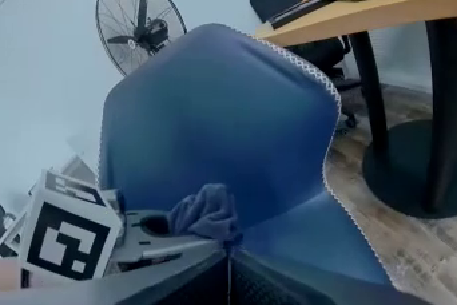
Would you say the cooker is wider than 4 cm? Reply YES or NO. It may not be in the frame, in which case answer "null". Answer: null
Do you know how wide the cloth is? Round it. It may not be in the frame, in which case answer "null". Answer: Best guess: 6 cm.
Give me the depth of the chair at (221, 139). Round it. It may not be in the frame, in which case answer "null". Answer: It's roughly 33 cm from the lens.
